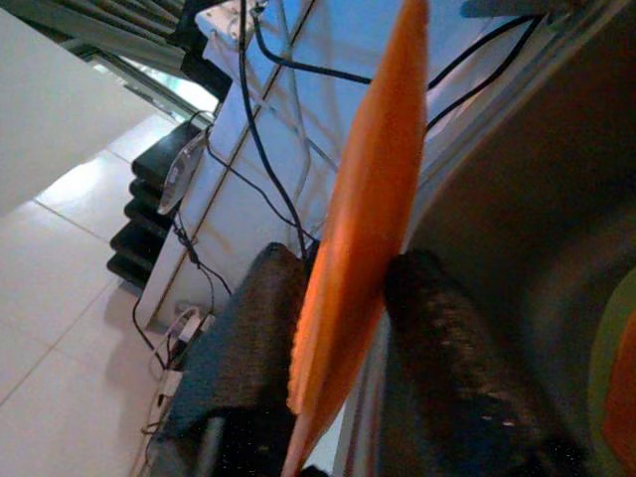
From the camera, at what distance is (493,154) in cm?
35.9

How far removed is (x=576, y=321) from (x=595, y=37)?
235mm

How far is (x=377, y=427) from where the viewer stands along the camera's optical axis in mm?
264

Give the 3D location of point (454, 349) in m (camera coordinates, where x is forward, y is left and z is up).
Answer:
(0.064, -0.022, -0.019)

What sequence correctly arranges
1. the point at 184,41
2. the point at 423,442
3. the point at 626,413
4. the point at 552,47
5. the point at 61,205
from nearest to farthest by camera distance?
1. the point at 423,442
2. the point at 626,413
3. the point at 552,47
4. the point at 184,41
5. the point at 61,205

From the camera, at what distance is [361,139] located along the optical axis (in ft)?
0.238

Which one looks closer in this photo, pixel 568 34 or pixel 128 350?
pixel 568 34

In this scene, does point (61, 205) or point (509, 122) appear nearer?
point (509, 122)

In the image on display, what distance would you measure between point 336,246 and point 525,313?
1.237 ft

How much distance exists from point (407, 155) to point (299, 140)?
1.403 ft

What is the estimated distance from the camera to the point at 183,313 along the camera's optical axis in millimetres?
834

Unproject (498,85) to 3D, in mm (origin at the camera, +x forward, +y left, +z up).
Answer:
(375, -172, 141)

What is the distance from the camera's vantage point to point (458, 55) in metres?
0.401

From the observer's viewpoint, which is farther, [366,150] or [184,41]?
[184,41]

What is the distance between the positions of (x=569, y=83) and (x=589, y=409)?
0.257 metres

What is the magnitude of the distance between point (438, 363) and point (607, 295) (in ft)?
1.197

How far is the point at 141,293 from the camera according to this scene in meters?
0.948

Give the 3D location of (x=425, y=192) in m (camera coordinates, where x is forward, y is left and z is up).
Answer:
(0.405, -0.110, 0.042)

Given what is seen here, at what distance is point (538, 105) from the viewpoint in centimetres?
32.6

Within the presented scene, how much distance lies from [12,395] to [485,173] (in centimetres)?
90.5

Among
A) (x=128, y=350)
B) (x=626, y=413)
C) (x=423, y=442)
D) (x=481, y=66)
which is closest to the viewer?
(x=423, y=442)

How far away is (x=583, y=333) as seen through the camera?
1.130 feet

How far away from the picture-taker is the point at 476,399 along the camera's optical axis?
2.32 inches
